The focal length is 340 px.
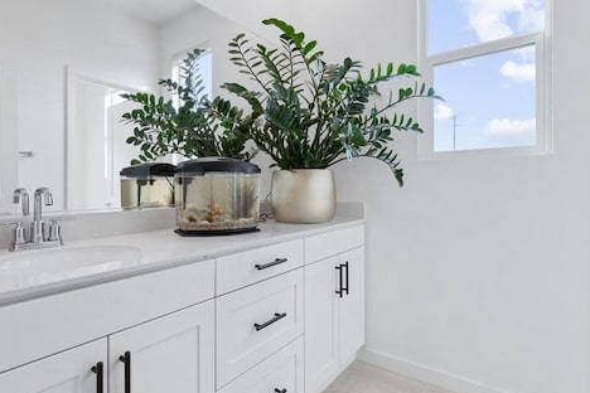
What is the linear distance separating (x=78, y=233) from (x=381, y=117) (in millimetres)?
1531

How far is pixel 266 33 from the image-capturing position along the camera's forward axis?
2.17 m

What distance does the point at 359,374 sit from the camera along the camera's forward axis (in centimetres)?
197

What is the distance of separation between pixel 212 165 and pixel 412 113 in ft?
3.74

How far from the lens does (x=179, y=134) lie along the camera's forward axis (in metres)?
1.57

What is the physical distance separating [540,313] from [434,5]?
1.59 m

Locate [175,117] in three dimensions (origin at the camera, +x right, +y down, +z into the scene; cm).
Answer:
(-56, -37, 153)

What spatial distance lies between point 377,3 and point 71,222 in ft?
6.36

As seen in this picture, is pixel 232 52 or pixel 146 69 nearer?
pixel 146 69

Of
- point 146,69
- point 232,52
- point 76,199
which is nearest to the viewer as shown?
point 76,199

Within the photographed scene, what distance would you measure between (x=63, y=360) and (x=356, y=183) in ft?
5.46

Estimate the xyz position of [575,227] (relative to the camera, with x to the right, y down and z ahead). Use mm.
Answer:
(1158, 126, 1538)

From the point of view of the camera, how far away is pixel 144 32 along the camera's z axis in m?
1.45

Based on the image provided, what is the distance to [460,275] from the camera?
1.79 meters

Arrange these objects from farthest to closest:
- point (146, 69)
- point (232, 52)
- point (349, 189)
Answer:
point (349, 189), point (232, 52), point (146, 69)

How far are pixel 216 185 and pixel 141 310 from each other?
0.68 metres

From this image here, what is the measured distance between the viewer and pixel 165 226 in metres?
1.54

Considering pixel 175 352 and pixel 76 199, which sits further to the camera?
pixel 76 199

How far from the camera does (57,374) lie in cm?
68

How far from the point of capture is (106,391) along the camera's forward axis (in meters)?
0.77

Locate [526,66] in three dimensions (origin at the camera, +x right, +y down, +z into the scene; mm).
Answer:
(1046, -598, 1644)

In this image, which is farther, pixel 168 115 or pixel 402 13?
pixel 402 13

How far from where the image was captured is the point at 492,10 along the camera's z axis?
1725mm
